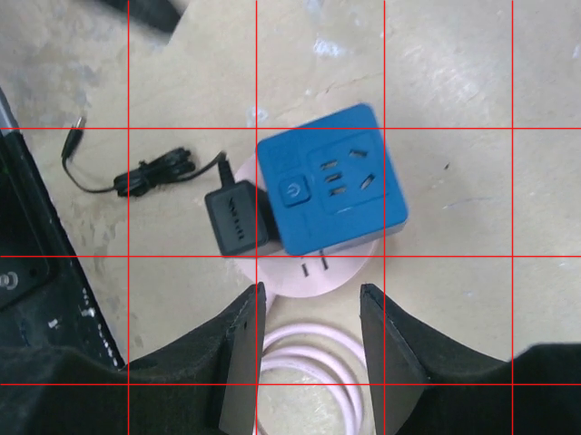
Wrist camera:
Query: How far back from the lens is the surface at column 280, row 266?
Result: 9.6 inches.
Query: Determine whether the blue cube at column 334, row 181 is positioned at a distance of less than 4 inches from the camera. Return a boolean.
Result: False
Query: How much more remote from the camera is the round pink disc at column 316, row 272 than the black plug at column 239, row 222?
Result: 1.5 inches.
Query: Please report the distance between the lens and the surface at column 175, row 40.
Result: 12.4 inches.
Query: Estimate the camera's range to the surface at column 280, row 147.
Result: 7.4 inches.
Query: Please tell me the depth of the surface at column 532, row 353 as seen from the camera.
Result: 1.4 inches.
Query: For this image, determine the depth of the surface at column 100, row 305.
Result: 12.2 inches.
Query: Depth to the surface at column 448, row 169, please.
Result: 9.8 inches.
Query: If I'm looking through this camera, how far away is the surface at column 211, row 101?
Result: 11.9 inches.
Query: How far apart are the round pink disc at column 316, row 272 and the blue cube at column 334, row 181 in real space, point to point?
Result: 3.0 inches.
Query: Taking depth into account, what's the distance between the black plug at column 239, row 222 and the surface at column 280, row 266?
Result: 2.2 inches.
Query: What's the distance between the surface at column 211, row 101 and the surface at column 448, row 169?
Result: 7.0 inches.
